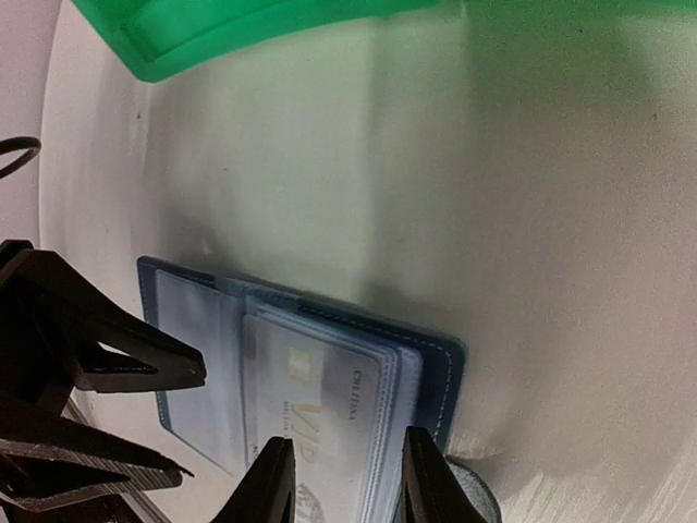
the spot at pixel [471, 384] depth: 9.6 cm.
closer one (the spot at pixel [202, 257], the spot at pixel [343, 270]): The spot at pixel [343, 270].
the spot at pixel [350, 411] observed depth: 11.0 cm.
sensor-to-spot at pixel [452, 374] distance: 9.7 cm.
